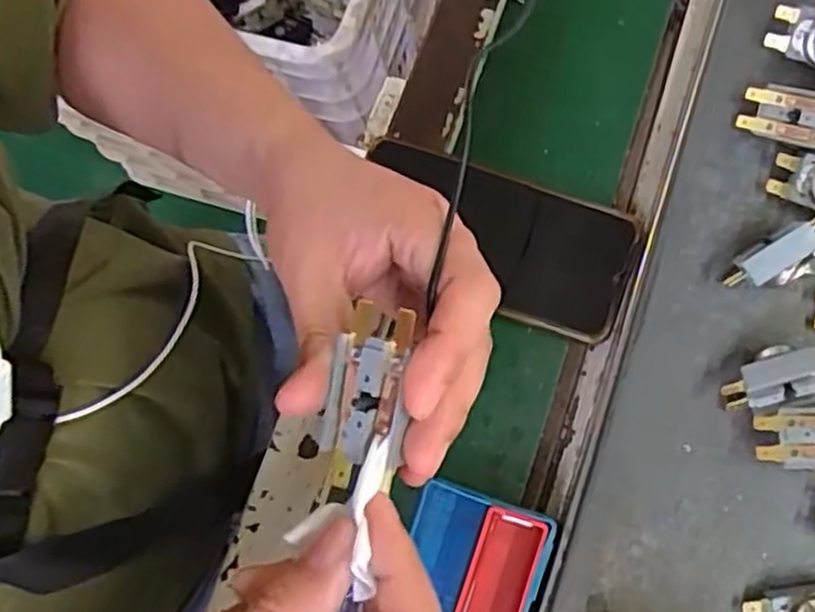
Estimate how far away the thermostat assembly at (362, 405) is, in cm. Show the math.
Opposite edges: (374, 302), (342, 489)
True span ~ 5.9 cm
Span in the image = sqrt((374 - 342)**2 + (489 - 302)**2) = 190 px
Focal length ~ 750 px
Distance from the camera = focal length * true span / span in the image = 750 * 5.9 / 190 = 23.3 cm
